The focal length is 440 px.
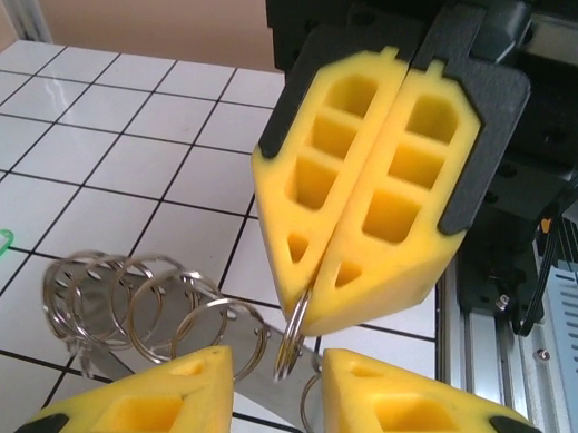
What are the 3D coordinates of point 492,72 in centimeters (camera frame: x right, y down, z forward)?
(4.5, -3.2, 9.9)

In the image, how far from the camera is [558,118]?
123mm

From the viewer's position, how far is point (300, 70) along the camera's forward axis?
0.352 feet

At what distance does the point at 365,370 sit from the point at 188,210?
0.420 meters

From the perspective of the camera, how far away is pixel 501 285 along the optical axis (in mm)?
414

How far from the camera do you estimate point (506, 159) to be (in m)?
0.137

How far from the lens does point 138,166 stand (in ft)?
1.722

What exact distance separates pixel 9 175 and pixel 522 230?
563 millimetres

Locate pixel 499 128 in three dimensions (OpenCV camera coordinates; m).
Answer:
(0.045, -0.019, 0.096)

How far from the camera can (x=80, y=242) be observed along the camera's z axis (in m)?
0.447

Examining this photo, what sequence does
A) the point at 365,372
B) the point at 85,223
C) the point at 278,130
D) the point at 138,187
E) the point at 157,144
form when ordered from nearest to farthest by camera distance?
the point at 365,372, the point at 278,130, the point at 85,223, the point at 138,187, the point at 157,144

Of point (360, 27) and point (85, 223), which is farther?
point (85, 223)

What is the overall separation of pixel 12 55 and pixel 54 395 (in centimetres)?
60.0

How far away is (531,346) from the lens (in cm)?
38.5

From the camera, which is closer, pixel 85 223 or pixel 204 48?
pixel 85 223

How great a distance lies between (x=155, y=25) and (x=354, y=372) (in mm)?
769

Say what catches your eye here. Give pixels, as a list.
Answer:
- keyring (139, 306)

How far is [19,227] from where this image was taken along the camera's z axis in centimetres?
45.7
